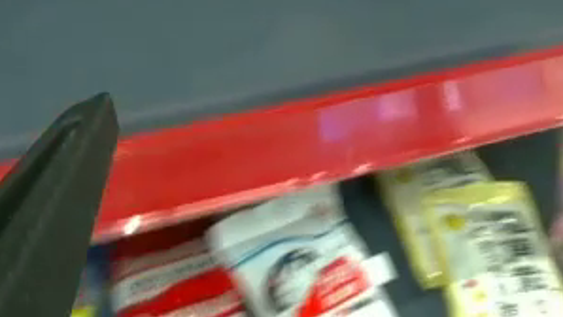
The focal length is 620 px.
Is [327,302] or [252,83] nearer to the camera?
[252,83]

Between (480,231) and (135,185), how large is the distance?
0.52 meters

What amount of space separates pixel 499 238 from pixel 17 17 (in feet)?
1.79

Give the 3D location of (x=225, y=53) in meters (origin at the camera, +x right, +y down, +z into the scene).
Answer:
(-0.026, -0.050, 0.294)

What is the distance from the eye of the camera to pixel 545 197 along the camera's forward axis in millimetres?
754

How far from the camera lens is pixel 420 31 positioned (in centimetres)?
29.7

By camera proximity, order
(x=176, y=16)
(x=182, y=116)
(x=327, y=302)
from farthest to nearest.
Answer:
(x=327, y=302), (x=176, y=16), (x=182, y=116)

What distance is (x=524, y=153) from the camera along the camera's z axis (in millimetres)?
796

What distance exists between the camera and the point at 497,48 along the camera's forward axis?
0.28 m

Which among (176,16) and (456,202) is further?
(456,202)

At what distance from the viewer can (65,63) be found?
0.977ft

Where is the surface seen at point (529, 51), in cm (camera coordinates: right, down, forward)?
(11.9, -5.1, 28.9)

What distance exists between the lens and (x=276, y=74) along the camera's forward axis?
280mm

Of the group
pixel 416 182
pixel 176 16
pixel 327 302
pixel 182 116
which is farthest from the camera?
pixel 416 182

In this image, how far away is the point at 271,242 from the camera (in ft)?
2.16

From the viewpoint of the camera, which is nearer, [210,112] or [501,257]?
[210,112]

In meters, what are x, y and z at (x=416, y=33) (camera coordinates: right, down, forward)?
(0.066, -0.061, 0.296)

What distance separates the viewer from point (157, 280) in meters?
0.66

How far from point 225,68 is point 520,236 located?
0.51m

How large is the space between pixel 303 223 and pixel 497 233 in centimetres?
22.1

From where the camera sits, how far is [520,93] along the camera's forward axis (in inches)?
11.47

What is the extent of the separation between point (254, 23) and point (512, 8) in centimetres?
13.1

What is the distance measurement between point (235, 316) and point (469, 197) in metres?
0.31
